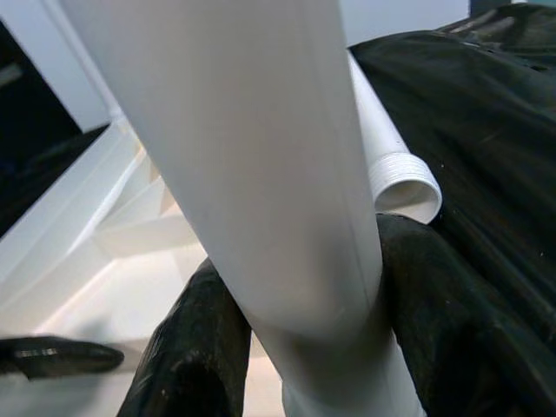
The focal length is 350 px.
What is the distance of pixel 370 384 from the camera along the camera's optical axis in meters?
0.08

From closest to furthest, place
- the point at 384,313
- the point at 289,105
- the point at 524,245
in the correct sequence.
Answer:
the point at 289,105
the point at 384,313
the point at 524,245

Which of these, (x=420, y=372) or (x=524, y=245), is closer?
(x=420, y=372)

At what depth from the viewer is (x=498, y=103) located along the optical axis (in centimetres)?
33.3

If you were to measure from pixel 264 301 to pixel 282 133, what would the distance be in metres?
0.03

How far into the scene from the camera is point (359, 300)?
6.4 centimetres

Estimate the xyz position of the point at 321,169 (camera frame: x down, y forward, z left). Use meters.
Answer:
(-0.005, 0.054, -0.007)

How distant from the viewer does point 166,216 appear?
0.30 m

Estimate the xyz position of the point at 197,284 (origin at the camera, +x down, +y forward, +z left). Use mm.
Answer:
(16, 69, 16)

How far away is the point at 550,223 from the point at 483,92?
19.6 centimetres

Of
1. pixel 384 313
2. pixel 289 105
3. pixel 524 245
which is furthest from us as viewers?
pixel 524 245

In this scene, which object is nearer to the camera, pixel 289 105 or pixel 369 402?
pixel 289 105

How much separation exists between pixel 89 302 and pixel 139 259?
0.05 m

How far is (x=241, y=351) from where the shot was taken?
6.8 centimetres

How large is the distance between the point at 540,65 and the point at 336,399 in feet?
1.41

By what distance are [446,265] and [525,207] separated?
0.21m

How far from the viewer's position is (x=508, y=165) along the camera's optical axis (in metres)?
0.27

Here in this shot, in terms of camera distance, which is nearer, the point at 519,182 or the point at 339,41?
the point at 339,41

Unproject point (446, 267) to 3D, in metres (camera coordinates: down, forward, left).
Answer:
(0.011, 0.062, -0.030)

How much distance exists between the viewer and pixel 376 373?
76 mm

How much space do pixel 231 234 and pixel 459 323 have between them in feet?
0.13

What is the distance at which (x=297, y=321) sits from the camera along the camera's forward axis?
0.210ft

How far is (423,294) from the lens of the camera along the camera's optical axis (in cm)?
6.1
